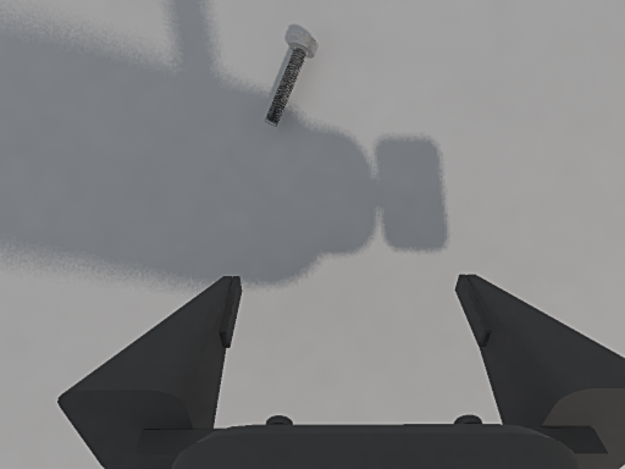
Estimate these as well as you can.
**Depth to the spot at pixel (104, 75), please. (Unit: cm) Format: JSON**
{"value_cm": 16.7}

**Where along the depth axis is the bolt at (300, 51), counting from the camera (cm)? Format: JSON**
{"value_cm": 15.4}

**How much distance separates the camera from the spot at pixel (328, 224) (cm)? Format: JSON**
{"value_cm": 16.4}

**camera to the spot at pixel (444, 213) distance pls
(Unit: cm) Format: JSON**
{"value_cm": 16.2}

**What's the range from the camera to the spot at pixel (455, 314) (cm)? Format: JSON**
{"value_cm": 16.3}

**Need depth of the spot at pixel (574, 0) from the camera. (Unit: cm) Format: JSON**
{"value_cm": 15.6}

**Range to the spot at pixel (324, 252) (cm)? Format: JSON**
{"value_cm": 16.5}

